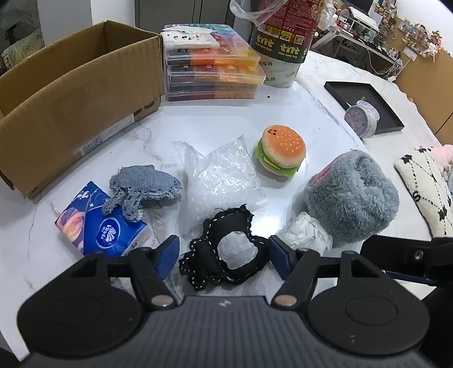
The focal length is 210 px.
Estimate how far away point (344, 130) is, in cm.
29.0
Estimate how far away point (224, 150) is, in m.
0.189
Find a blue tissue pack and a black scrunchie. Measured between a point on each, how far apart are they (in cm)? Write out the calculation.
Blue tissue pack: at (99, 226), depth ≈ 13.8 cm
Black scrunchie: at (223, 257), depth ≈ 14.8 cm
Offset across the image ≈ 9.6 cm
Depth offset = 14.8 − 13.8 = 1.0 cm
Total distance = √(offset across the image² + depth offset²) = √(9.6² + 1.0²) = 9.7 cm
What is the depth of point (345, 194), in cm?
14.5
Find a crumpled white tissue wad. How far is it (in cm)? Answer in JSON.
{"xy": [305, 232], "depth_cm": 15.3}
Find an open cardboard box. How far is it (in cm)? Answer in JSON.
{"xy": [70, 85], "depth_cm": 12.4}
